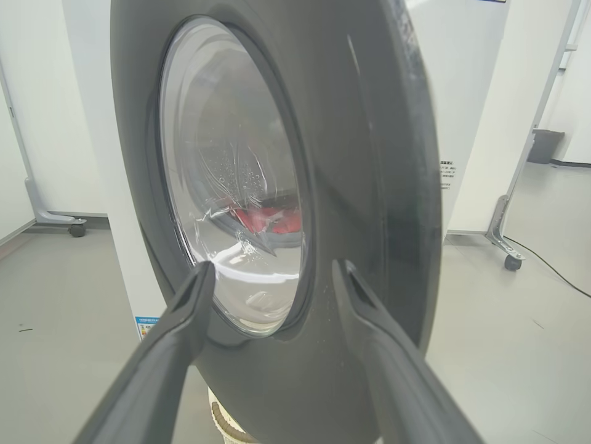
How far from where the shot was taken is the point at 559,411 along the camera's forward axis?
57.4 centimetres

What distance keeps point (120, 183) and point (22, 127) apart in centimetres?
66.7

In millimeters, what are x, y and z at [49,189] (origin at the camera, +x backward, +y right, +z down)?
(-838, -749, -100)

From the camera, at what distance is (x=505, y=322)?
77.0 cm

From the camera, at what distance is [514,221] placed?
1.274 metres

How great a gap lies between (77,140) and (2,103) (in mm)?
201

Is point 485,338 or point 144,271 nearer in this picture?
point 144,271

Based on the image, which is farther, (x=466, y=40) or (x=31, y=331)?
(x=31, y=331)

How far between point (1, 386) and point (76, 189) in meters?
0.563

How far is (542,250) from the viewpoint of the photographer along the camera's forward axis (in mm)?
1093

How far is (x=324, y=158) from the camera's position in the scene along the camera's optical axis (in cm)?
12.3

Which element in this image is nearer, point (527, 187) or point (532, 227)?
point (532, 227)

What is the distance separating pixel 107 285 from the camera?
0.711m

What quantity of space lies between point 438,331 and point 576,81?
1.846m

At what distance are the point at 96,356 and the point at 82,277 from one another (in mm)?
266

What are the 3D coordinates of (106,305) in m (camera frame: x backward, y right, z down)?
(-0.657, -0.436, 0.194)

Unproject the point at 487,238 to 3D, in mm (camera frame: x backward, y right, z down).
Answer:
(-1108, 675, 57)

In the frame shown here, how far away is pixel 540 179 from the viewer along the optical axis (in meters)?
1.761

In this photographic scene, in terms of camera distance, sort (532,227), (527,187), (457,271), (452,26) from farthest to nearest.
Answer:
(527,187)
(532,227)
(457,271)
(452,26)

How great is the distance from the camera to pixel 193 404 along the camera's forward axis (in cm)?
50.4

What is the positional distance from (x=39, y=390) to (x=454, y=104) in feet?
2.567

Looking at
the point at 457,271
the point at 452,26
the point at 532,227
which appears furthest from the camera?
the point at 532,227

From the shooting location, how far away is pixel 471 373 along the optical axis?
630mm
